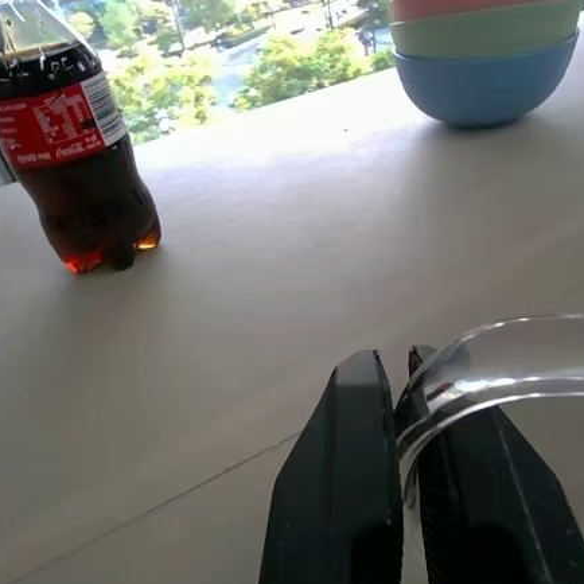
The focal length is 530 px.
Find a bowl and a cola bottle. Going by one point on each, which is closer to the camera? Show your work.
Bowl: at (467, 93), depth ~ 37.4 cm
Cola bottle: at (39, 88), depth ~ 23.2 cm
Comparison: 23.2 < 37.4
Closer to the camera: cola bottle
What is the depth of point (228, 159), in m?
0.41
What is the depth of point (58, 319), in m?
0.26
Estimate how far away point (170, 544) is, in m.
0.15
